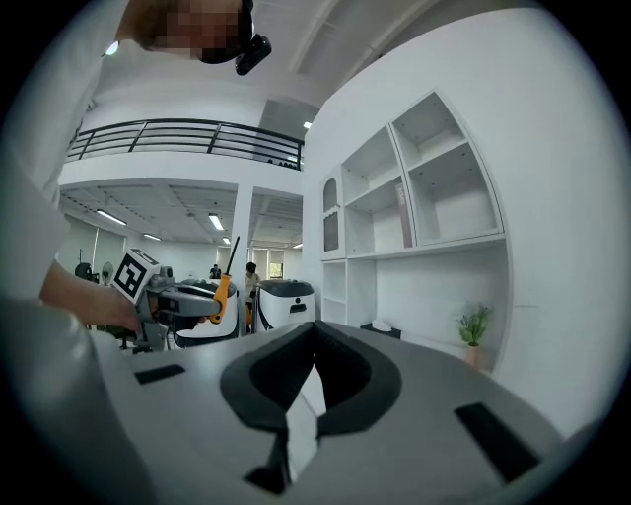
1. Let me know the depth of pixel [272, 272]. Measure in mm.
5323 millimetres
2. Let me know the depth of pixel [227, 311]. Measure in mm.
1020 millimetres
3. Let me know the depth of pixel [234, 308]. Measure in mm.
1101 millimetres
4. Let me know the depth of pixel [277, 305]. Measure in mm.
1205 millimetres
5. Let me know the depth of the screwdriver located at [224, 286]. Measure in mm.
242 millimetres
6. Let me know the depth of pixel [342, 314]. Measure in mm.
1064 millimetres
